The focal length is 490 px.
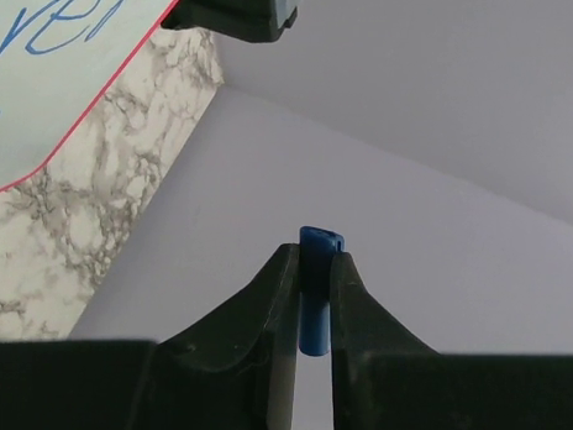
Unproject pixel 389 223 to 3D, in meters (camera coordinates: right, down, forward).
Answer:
(0.190, 0.015, 0.878)

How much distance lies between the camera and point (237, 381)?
2.50 inches

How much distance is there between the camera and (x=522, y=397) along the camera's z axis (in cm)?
3.0

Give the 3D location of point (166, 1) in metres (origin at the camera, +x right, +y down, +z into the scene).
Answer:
(-0.089, -0.158, 0.362)

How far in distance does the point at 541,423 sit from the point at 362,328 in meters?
0.056

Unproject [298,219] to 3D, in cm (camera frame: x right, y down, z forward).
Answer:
(2.3, 0.8, 88.4)

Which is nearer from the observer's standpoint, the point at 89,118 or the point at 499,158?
the point at 89,118

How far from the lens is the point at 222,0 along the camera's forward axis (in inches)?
16.69

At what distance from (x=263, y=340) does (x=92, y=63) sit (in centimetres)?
34.0

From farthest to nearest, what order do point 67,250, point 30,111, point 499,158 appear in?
point 499,158 > point 67,250 > point 30,111

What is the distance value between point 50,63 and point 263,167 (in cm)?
60.8

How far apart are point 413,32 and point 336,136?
32.7cm

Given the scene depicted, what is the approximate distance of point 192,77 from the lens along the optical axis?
0.814 metres

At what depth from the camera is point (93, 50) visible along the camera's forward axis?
348 millimetres

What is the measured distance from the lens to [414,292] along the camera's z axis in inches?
32.89

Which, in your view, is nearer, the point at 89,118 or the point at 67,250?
the point at 89,118

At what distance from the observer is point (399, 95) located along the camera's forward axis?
76.3 cm

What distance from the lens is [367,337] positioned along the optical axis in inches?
3.16

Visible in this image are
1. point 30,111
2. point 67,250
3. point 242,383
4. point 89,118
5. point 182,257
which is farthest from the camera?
point 182,257

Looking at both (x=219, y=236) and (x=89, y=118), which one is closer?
(x=89, y=118)

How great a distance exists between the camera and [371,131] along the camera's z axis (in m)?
0.894

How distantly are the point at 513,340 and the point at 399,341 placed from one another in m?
0.835

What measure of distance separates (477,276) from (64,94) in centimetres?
71.6
